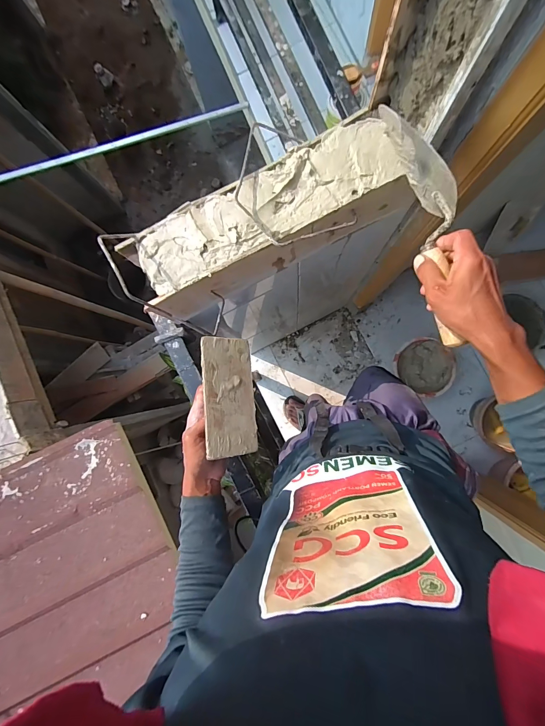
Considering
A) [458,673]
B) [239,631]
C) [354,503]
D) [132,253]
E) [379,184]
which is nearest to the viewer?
[458,673]

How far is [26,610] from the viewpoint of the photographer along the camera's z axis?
125.0 centimetres

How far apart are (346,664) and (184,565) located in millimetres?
333

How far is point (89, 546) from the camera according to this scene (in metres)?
1.301

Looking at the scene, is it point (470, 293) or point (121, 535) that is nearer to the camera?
point (470, 293)

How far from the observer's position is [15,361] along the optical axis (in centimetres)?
161.4

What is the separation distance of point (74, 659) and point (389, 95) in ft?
6.418

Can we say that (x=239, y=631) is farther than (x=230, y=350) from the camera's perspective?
No

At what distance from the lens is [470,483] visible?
596mm

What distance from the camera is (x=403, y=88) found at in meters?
0.428

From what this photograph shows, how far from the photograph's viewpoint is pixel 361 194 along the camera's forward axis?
1.562 ft

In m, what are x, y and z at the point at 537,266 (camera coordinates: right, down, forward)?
(1.235, -0.452, 1.503)

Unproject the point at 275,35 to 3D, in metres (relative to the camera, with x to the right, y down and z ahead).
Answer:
(0.009, -1.060, 1.041)

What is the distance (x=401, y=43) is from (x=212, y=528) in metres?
0.673

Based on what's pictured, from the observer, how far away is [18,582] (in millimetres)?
1270

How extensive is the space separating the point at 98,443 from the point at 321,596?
4.502 feet

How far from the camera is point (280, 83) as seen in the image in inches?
49.86

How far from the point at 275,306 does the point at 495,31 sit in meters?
1.249

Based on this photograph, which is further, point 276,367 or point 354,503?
point 276,367

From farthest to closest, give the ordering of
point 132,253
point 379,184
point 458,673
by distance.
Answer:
point 132,253
point 379,184
point 458,673

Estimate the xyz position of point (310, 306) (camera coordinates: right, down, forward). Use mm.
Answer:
(177, -264, 1497)

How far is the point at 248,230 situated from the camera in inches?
18.97

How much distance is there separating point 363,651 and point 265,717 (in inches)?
2.37
